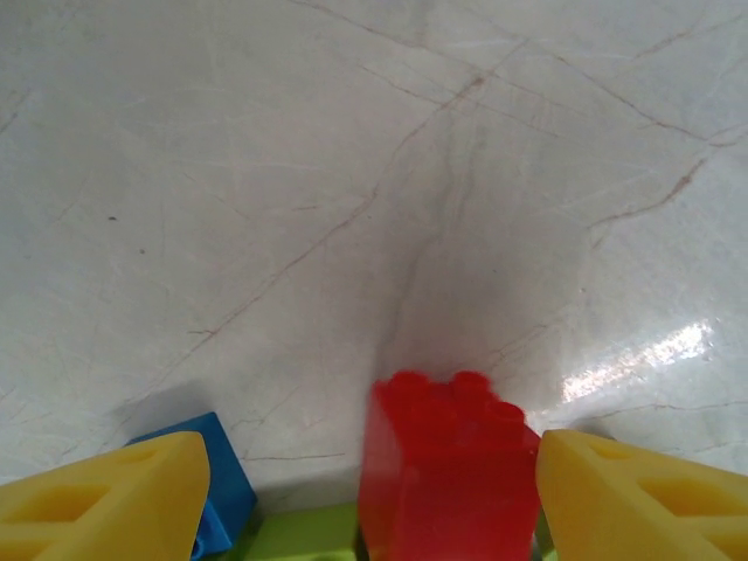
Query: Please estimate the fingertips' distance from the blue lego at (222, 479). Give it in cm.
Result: About 5.8 cm.
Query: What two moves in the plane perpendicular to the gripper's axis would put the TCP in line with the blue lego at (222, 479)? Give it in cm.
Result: 4.1 cm to the left, then 3.4 cm down.
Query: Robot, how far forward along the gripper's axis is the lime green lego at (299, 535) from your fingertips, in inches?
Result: About 0.6 in.
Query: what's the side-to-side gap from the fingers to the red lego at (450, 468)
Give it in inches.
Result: 0.6 in to the right.
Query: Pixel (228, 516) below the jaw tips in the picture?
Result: Yes.
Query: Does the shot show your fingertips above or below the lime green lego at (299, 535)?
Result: Above.
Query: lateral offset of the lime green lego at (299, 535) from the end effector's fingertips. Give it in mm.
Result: 19 mm to the left.
